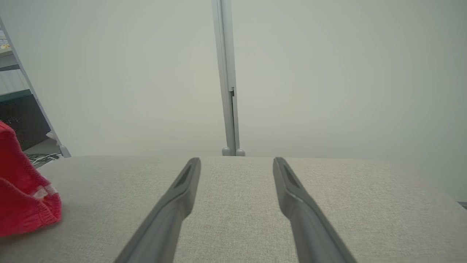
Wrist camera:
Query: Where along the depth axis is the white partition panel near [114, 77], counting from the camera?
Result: I'd estimate 768 millimeters.
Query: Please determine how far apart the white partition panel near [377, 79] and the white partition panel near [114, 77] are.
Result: ~1002 millimeters
